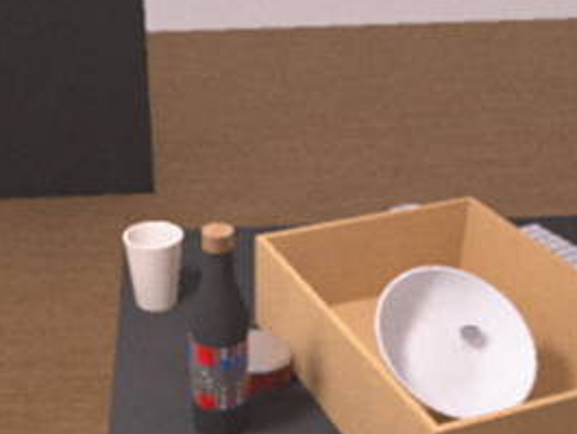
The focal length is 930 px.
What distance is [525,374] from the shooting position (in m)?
0.989

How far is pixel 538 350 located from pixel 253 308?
352 millimetres

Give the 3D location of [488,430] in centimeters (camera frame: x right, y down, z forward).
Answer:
(17.5, 18.8, 81.9)

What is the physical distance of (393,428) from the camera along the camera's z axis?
86.3 centimetres

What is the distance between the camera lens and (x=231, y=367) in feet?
3.018

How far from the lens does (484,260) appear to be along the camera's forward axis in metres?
1.212

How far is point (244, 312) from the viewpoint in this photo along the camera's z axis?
0.913 metres

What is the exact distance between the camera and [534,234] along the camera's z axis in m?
1.370

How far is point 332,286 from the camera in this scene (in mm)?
1190

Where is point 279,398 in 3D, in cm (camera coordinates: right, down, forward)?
(-0.9, 20.2, 102.6)

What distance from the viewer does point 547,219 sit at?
1.456m

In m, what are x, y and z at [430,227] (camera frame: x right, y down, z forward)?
(0.180, 0.016, 1.216)

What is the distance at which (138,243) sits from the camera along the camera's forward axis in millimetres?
1197
